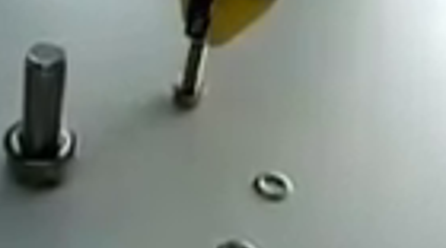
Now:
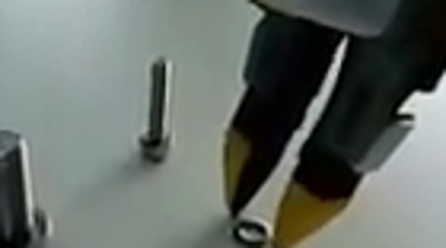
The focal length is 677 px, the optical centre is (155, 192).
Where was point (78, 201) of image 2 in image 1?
[108, 130]
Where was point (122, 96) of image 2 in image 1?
[163, 41]
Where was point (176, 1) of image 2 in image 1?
out of view
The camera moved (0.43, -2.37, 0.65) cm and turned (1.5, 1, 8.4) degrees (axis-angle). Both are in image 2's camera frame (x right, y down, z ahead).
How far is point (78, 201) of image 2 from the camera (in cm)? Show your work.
Match in image 1: (108, 130)
Lens distortion: small
With the camera's turn undone = (108, 130) rotated by (-1.5, -1, -8.4) degrees = (89, 156)
Parallax in y = 156 - 201 = -45 px
Pixels from centre = 156 - 192 = -36 px
Depth = (focal length × move down - pixels from centre × move ahead) / parallax = (677 × (-2.37) - (-36) × 0.65) / (-45) = (-1604.49 - (-23.4)) / (-45) = -1581.09 / (-45) = 35.1 cm
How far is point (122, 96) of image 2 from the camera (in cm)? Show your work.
Match in image 1: (163, 41)
Lens distortion: small
With the camera's turn undone = (163, 41) rotated by (-1.5, -1, -8.4) degrees = (130, 61)
Parallax in y = 61 - 96 = -35 px
Pixels from centre = 61 - 192 = -131 px
Depth = (focal length × move down - pixels from centre × move ahead) / parallax = (677 × (-2.37) - (-131) × 0.65) / (-35) = (-1604.49 - (-85.15)) / (-35) = -1519.34 / (-35) = 43.4 cm
